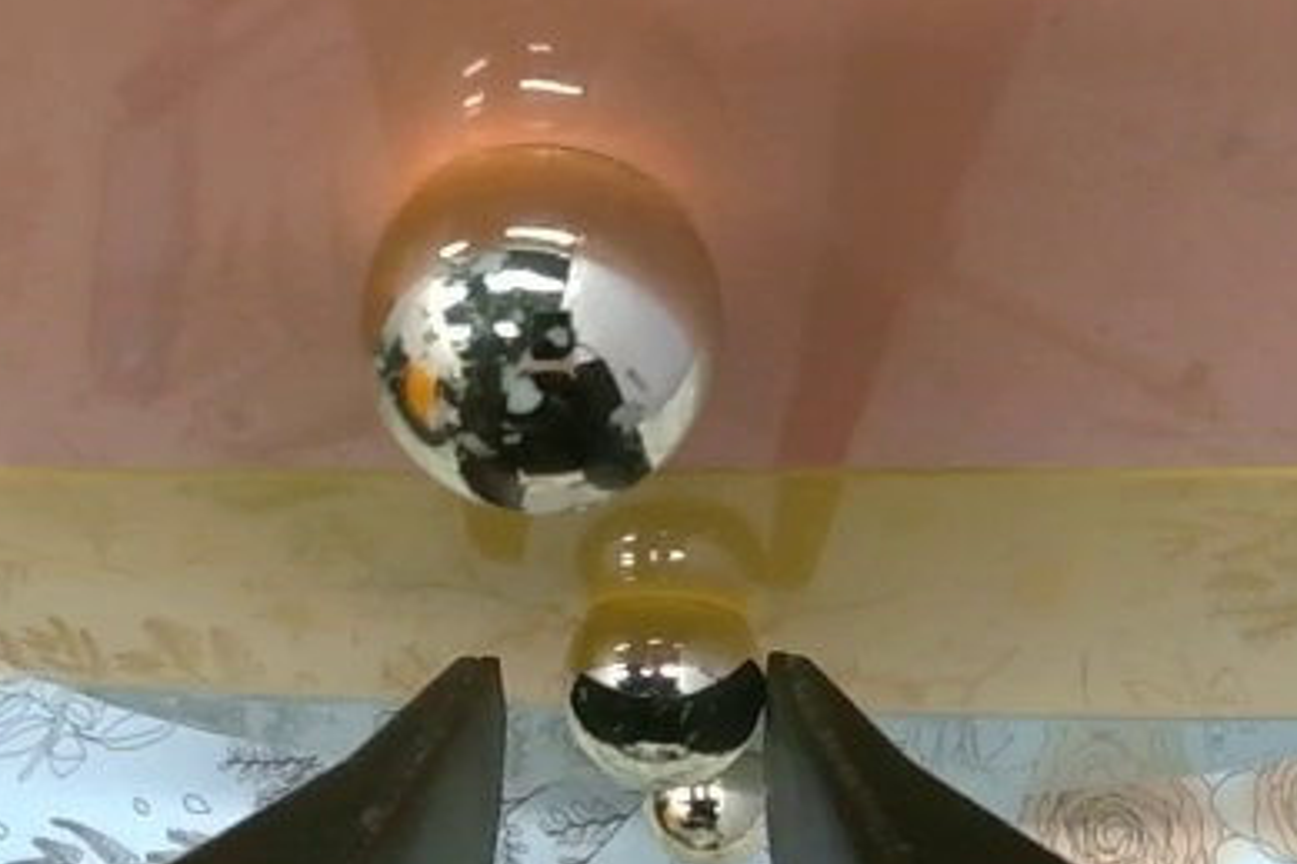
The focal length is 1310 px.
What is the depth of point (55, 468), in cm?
12.7
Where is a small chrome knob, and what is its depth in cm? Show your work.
Pixel: (541, 291)
Opposite edges: (543, 148), (543, 512)
Size in the image = 512 - 148 = 364 px
Real size: about 2.2 cm
Depth = focal length * real size / size in the image = 1310 * 2.2 / 364 = 7.9 cm
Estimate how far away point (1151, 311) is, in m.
0.093
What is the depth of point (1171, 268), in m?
0.089
